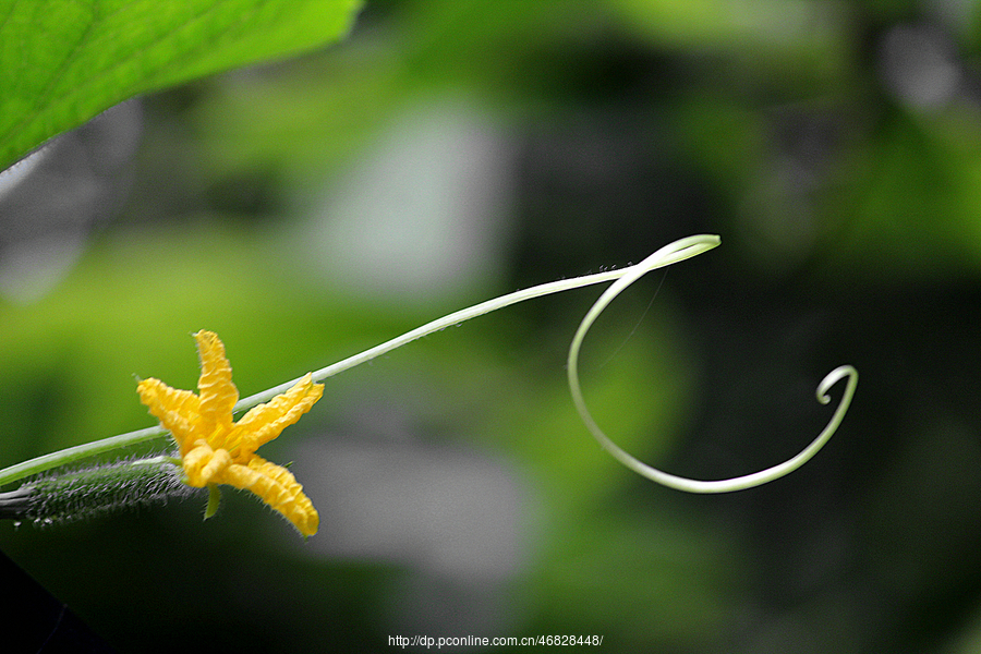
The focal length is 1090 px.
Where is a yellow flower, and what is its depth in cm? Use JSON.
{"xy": [229, 437], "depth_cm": 14.7}
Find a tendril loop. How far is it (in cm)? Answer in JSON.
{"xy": [663, 476], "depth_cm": 16.4}
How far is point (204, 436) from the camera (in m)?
0.146
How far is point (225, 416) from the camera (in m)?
0.146
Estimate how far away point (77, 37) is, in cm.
16.0
